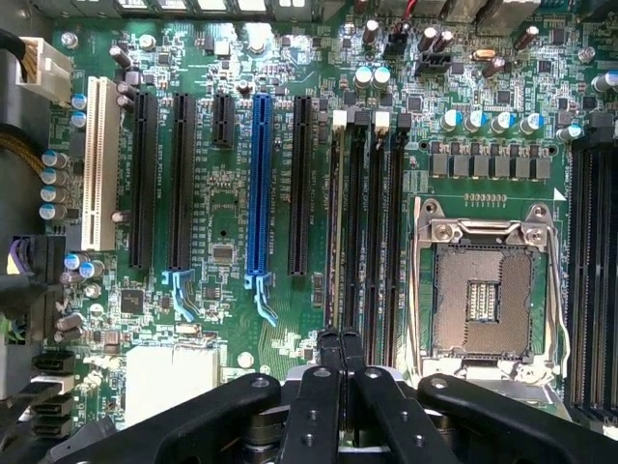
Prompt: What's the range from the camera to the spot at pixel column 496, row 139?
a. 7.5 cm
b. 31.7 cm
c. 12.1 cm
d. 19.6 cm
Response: d.

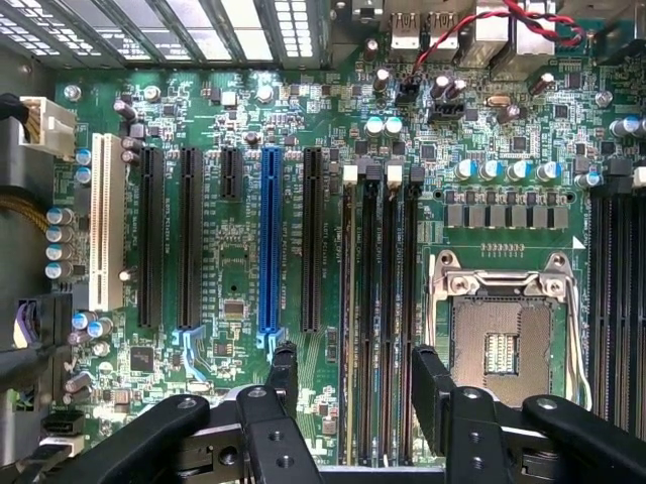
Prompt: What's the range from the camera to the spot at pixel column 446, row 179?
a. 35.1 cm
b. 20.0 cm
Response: b.

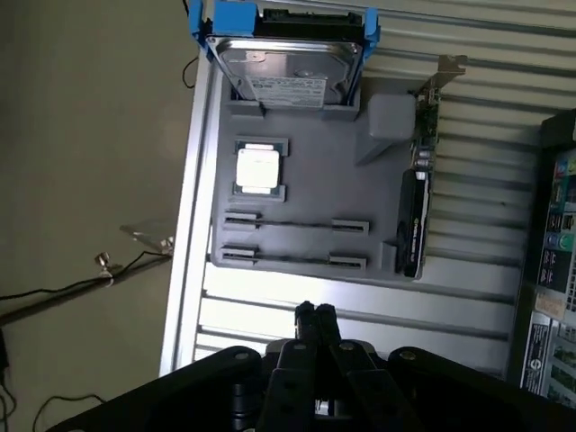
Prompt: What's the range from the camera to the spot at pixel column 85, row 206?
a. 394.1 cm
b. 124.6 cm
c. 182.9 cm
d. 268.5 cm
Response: b.

